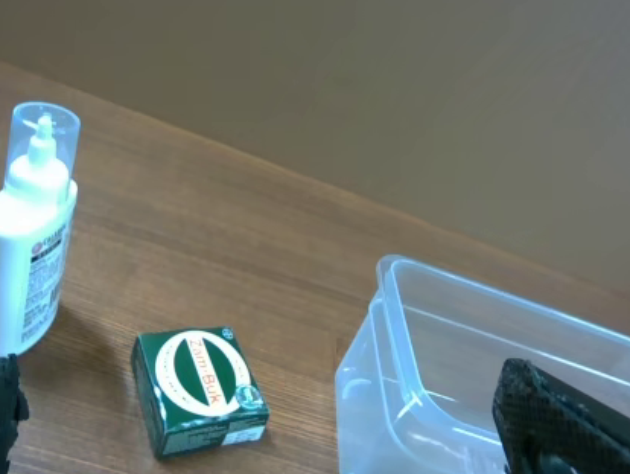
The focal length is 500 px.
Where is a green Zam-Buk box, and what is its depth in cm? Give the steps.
Location: (204, 406)
Endpoints: (189, 330), (211, 447)
Apparent size = √((211 − 189)² + (447 − 330)²) = 119 px
Physical size ≈ 6.5 cm
Distance from the camera = focal length × physical size ÷ apparent size = 500 × 6.5 ÷ 119 = 27.3 cm
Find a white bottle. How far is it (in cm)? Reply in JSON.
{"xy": [32, 208], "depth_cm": 23.0}
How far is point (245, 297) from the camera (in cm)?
38.9
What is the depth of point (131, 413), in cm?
27.1
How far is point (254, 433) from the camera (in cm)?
27.6
